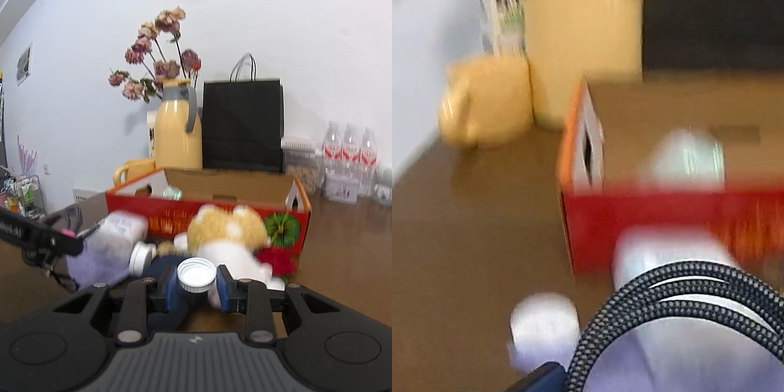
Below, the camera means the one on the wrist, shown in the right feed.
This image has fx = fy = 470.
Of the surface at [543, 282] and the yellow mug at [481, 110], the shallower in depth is the surface at [543, 282].
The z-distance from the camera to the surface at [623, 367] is 8.9 in.
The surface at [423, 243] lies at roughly 14.6 in from the camera.
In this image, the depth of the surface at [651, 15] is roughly 24.0 in.
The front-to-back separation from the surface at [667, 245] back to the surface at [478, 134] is 10.4 in.
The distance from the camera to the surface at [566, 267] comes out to 12.9 in.
